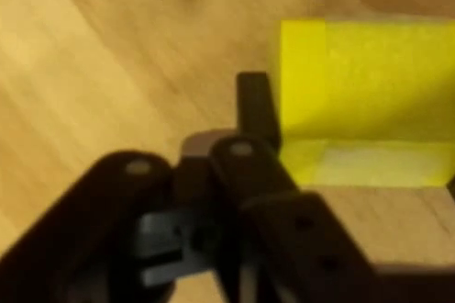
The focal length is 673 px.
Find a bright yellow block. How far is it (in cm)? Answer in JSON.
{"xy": [379, 79], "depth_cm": 14.0}
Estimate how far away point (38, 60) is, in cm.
22.3
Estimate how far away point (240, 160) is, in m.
0.121
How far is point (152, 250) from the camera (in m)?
0.114
